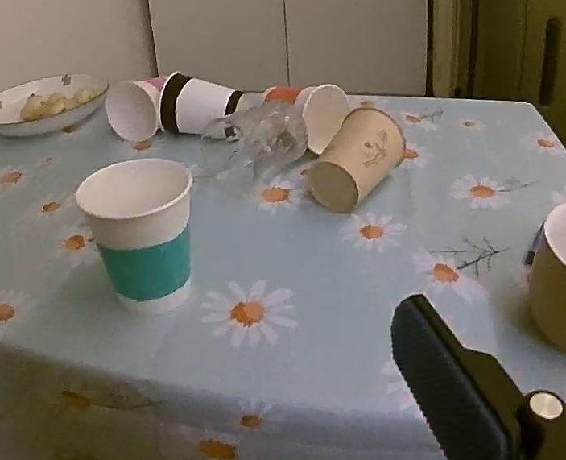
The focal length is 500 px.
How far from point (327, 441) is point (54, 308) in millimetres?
215

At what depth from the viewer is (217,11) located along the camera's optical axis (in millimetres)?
1628

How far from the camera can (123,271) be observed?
1.009 ft

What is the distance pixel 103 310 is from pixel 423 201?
0.29m

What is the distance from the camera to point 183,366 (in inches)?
11.77

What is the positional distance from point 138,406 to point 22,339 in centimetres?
9.6

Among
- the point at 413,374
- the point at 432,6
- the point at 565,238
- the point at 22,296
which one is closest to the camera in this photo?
the point at 413,374

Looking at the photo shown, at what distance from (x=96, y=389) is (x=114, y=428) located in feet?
0.15

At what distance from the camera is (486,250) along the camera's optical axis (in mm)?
384

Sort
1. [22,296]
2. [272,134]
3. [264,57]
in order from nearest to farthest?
[22,296]
[272,134]
[264,57]

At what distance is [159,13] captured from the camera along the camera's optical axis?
1.66 m

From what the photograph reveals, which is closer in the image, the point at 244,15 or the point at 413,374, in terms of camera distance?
the point at 413,374

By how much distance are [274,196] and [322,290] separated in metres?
0.14

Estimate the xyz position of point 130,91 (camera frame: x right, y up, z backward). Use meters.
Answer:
(-0.179, 0.164, -0.550)

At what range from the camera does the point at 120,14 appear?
4.957 ft

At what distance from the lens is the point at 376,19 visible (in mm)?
1568

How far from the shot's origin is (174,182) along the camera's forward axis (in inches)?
12.64

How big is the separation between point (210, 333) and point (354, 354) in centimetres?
9.5

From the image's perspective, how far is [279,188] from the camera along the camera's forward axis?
47.4 centimetres

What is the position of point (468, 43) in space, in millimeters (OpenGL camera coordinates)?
(537, 493, -1249)

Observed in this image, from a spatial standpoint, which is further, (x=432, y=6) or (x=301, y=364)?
(x=432, y=6)

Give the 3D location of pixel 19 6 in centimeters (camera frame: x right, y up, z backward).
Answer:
(-63.5, 54.4, -99.9)
